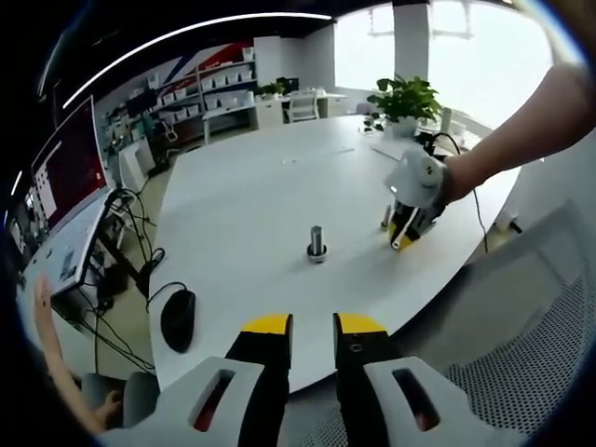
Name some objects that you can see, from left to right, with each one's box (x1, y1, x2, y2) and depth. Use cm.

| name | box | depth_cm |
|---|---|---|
| white desk | [150, 116, 519, 392] | 44.4 |
| black computer mouse | [161, 290, 196, 353] | 24.8 |
| white desk | [203, 93, 346, 144] | 305.7 |
| green potted plant | [254, 82, 284, 100] | 282.7 |
| white chair | [288, 90, 319, 123] | 287.2 |
| metal bolt | [310, 226, 324, 256] | 31.3 |
| green potted plant | [364, 74, 440, 138] | 81.0 |

